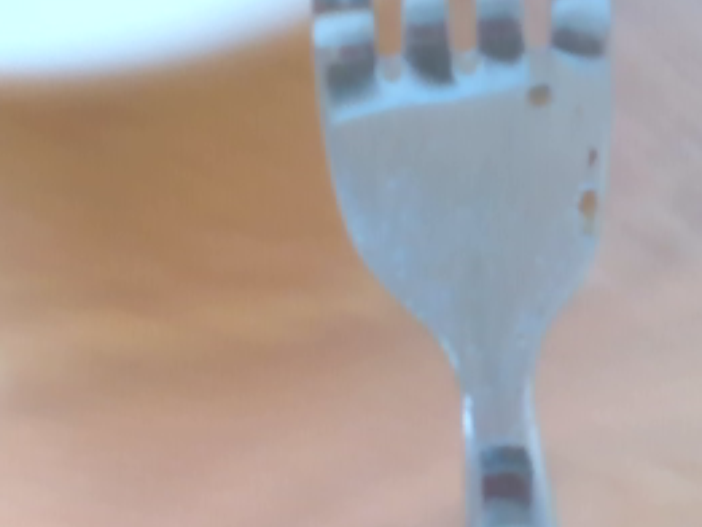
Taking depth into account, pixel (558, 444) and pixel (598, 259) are 3.2 centimeters apart.
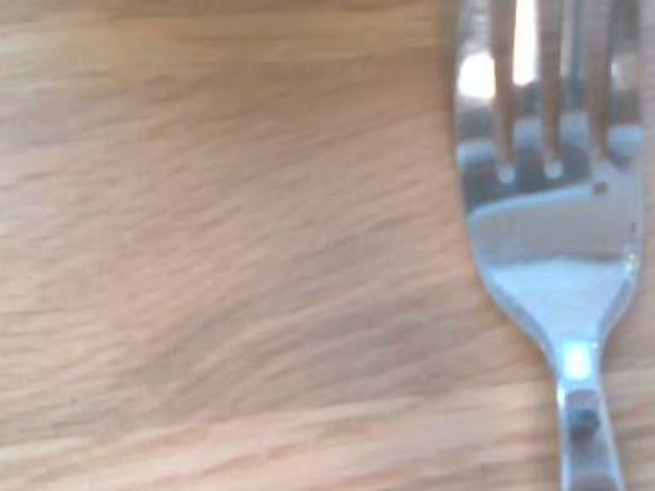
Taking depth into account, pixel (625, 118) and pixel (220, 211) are 5.7 centimeters apart.
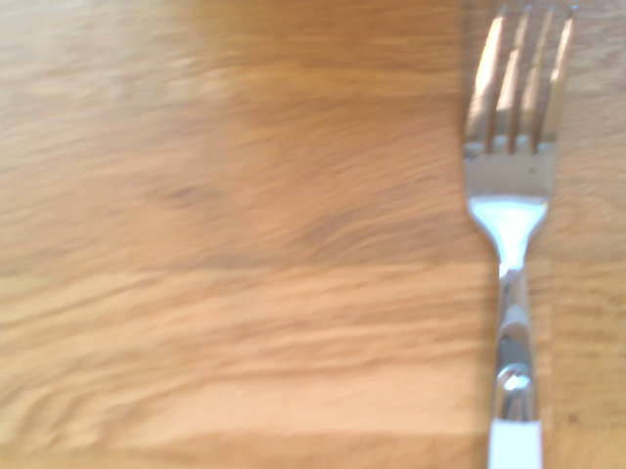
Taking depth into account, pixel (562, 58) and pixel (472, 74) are 2.5 centimeters apart.
